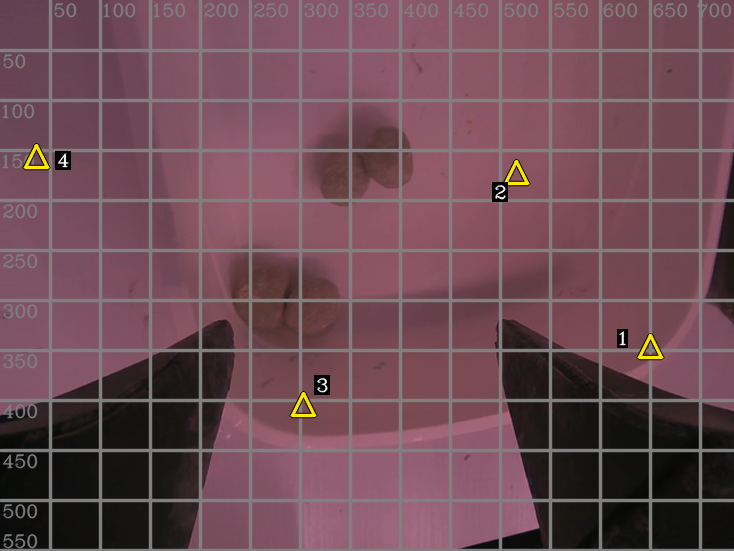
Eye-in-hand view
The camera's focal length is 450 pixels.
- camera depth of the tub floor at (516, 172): 11 inches
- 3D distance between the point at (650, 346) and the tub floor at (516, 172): 5 inches
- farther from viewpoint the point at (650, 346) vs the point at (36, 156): the point at (650, 346)
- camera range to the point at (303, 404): 9 inches
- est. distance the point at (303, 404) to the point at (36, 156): 7 inches
